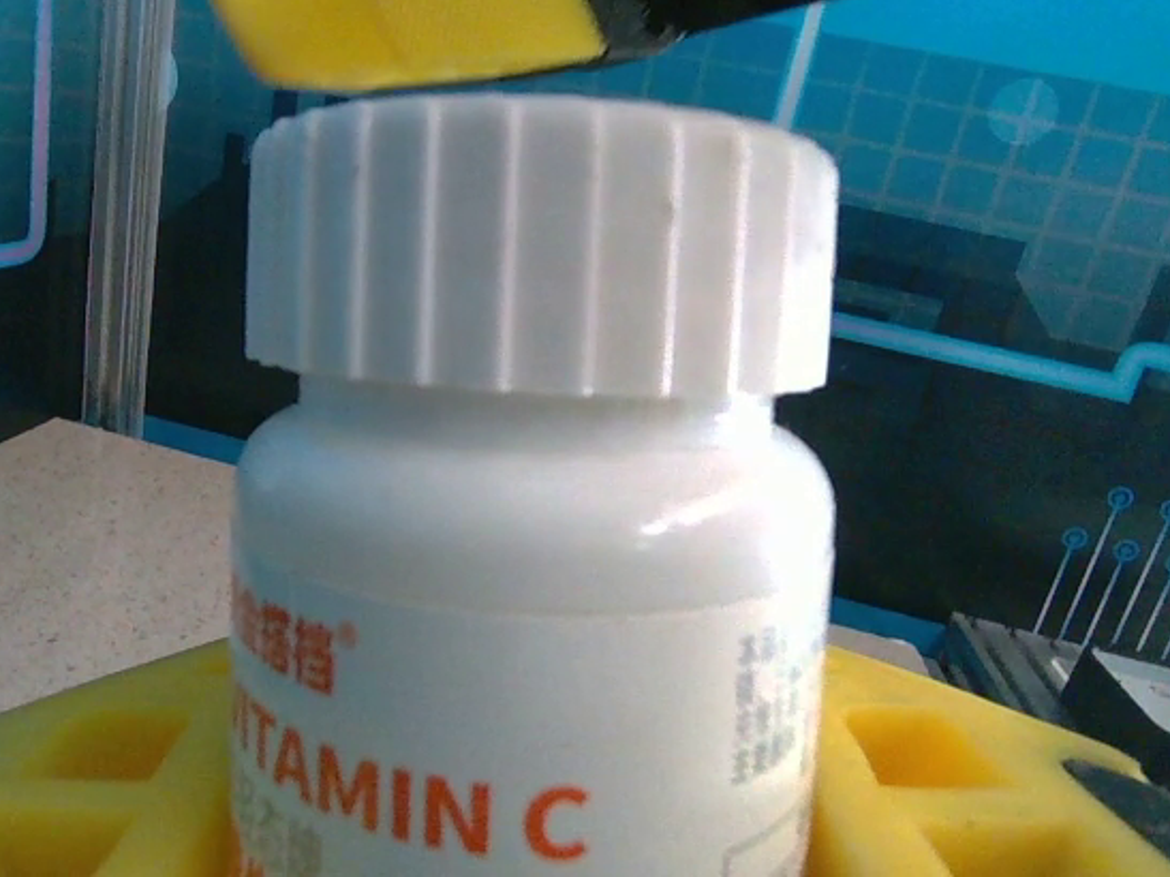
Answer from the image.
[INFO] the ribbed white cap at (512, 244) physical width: 0.015m
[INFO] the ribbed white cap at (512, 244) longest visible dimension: 0.036m
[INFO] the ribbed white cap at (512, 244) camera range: 0.042m
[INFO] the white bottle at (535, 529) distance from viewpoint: 0.043m
